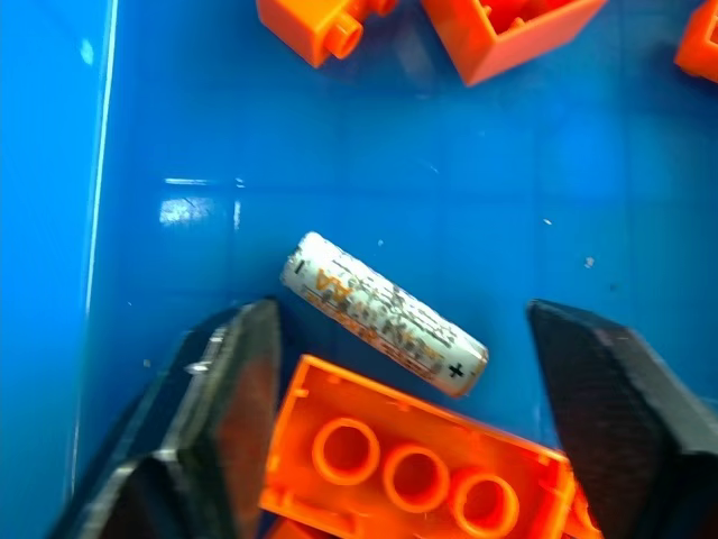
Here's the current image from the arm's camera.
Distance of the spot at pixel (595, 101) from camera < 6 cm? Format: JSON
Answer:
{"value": false}
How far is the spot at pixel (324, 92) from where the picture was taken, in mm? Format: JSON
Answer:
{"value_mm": 106}
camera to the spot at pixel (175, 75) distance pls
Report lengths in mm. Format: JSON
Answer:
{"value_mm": 104}
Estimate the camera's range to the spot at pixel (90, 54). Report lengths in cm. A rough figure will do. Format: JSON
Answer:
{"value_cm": 10}
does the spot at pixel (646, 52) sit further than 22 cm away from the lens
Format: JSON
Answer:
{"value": false}
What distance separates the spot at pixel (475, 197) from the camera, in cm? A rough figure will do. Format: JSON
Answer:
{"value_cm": 11}
